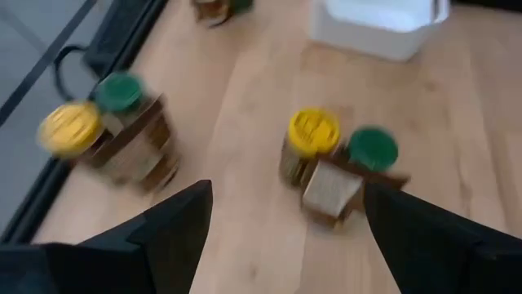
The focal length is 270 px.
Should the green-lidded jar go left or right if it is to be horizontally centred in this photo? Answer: left
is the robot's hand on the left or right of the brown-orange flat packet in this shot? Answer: left
